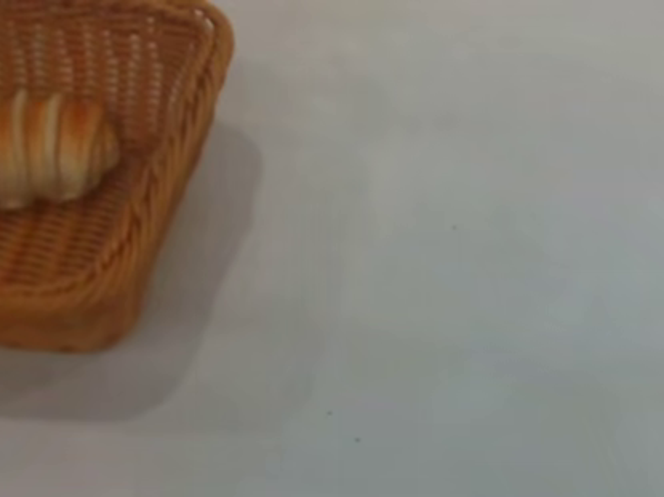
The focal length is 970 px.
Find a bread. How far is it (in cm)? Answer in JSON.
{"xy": [28, 147], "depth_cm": 49.0}
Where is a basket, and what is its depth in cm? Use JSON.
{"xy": [60, 299], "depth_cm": 39.7}
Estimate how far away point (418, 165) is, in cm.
56.4
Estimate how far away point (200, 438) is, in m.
0.464
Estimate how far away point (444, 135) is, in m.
0.578
